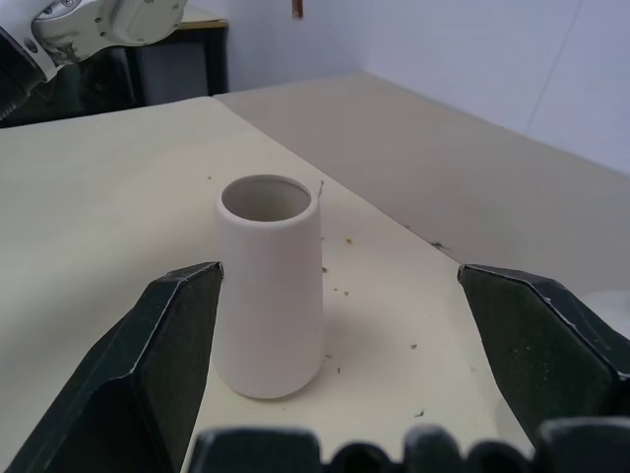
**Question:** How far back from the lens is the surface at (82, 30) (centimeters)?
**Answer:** Depth: 24.4 centimeters.

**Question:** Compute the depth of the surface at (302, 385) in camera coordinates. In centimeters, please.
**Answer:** Estimated at 26.3 centimeters.

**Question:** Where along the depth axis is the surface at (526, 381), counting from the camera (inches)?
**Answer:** It's about 3.0 inches away.

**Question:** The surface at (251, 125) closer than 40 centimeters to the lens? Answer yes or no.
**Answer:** no

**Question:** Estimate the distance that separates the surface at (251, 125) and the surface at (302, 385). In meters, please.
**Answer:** About 0.494 meters apart.

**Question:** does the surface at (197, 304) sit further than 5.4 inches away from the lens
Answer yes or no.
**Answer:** no

